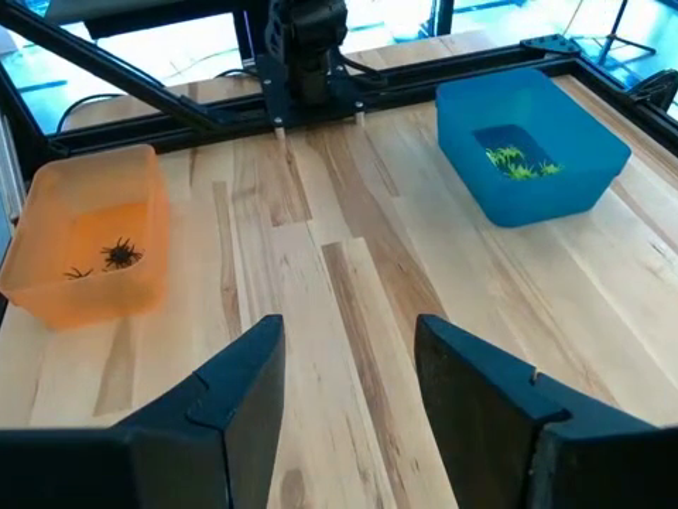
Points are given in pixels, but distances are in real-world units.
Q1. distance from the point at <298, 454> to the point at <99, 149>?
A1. The distance from the point at <298, 454> to the point at <99, 149> is 0.483 m.

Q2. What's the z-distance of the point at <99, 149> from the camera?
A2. The point at <99, 149> has a depth from the camera of 0.589 m.

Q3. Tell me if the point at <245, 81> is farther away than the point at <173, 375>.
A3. yes

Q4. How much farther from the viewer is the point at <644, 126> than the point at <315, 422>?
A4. The range offset of the point at <644, 126> beyond the point at <315, 422> is 0.213 m.

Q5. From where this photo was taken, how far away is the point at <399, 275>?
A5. The point at <399, 275> sits 0.433 m from the camera.

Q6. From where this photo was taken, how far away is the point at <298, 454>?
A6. In this image, the depth of the point at <298, 454> is roughly 0.327 m.

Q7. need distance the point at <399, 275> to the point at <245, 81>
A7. Taking depth into account, the point at <399, 275> and the point at <245, 81> are 0.446 m apart.

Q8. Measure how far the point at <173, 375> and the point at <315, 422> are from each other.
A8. The distance from the point at <173, 375> to the point at <315, 422> is 0.127 m.

